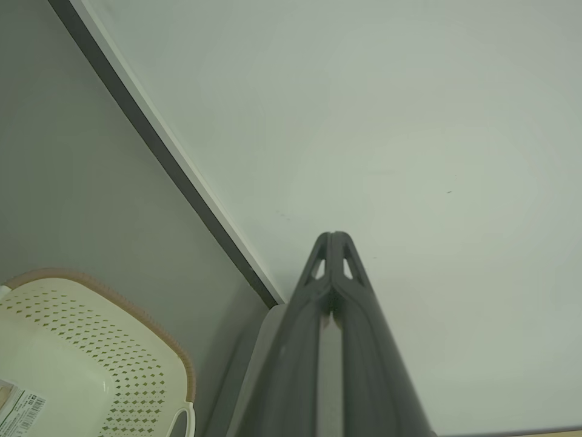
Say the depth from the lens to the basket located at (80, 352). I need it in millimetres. Approx. 447 millimetres
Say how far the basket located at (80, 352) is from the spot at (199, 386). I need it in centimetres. Approx. 28.3 centimetres
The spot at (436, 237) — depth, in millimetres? Approx. 661 millimetres
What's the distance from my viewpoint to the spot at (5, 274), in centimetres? Approx. 41.5 centimetres
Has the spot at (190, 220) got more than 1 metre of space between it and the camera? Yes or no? No
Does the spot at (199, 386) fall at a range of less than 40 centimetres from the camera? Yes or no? No
